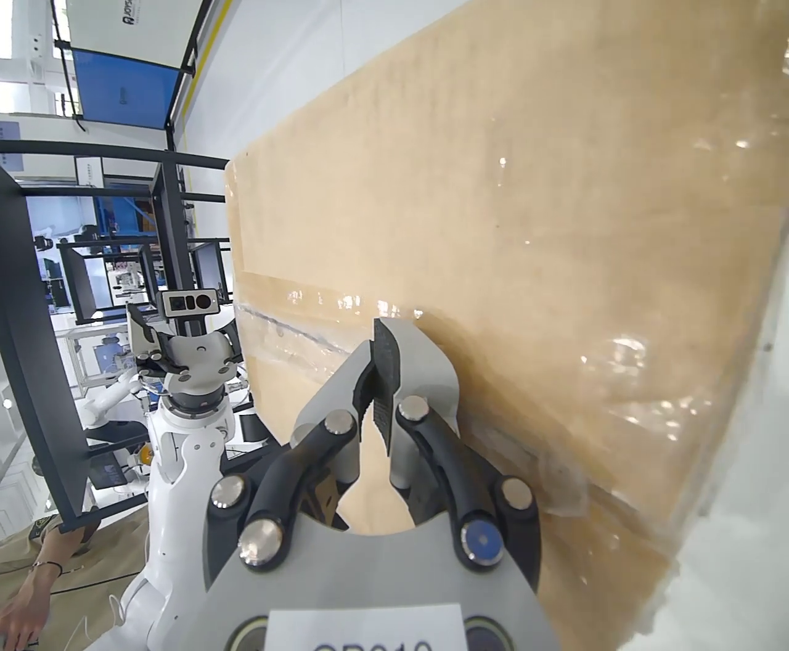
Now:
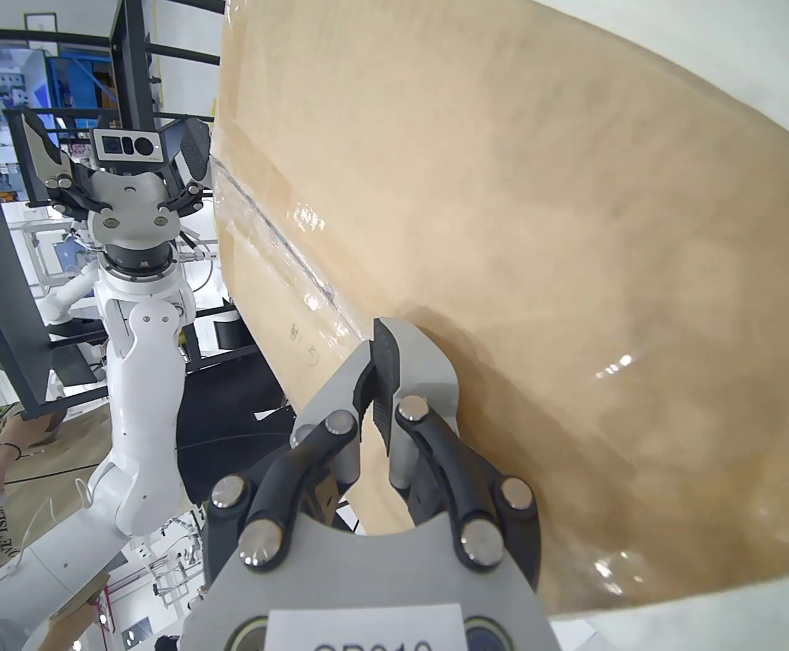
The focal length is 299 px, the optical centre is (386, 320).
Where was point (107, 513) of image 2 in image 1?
[139, 633]
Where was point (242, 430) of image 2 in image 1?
hidden
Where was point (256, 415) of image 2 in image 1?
hidden
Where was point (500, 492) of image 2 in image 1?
on the gripper
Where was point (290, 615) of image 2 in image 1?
on the gripper
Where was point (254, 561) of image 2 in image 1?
on the gripper
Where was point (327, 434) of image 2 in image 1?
on the gripper
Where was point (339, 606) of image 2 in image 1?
on the gripper
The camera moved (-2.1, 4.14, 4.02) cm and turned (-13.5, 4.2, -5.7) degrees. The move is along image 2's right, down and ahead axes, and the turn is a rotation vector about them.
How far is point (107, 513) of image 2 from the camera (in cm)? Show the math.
Same point in image 1: (139, 633)
Lens distortion: too large to triangulate
Depth by eye ≈ 38.7 cm
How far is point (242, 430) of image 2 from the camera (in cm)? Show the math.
Same point in image 1: hidden, so can't triangulate
Depth by eye ≈ 78.2 cm
